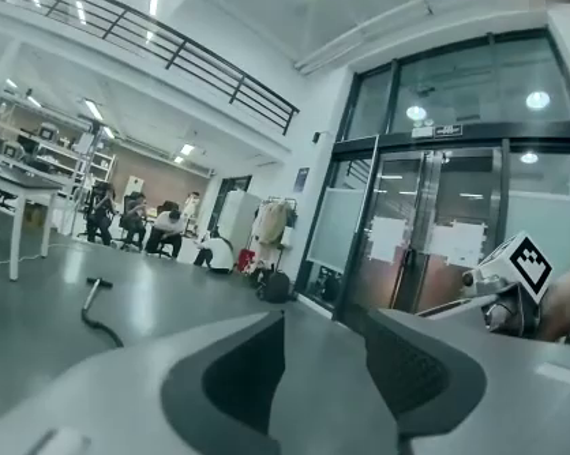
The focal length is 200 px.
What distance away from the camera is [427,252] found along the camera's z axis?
191.2cm

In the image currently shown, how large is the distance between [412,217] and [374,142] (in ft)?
4.41

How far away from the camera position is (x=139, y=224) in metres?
4.11

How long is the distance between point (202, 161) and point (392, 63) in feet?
22.93

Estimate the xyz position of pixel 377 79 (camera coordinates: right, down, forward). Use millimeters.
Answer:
(1731, -2961, 3202)

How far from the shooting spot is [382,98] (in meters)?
3.00

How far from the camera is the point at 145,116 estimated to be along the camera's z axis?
369.7 centimetres

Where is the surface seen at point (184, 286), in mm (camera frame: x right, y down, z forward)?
(-1325, 779, 2619)

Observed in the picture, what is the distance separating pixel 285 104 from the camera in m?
4.17

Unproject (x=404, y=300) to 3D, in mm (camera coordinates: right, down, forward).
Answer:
(1324, 864, 2027)

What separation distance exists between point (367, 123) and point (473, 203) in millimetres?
2367

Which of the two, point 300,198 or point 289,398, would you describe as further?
point 300,198

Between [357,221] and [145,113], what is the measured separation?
4548 millimetres

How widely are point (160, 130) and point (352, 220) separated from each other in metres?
4.90

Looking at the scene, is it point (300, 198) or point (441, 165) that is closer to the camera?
point (441, 165)

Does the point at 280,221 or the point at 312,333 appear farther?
the point at 280,221

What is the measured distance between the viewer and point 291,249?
3.39 metres

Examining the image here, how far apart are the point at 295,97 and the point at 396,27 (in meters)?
2.64

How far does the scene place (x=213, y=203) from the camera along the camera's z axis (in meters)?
8.32

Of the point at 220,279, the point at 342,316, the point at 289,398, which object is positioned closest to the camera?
the point at 289,398

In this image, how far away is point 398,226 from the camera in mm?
2259

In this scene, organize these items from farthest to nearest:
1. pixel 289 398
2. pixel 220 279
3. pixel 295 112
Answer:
1. pixel 295 112
2. pixel 220 279
3. pixel 289 398

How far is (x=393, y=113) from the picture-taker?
9.007 feet
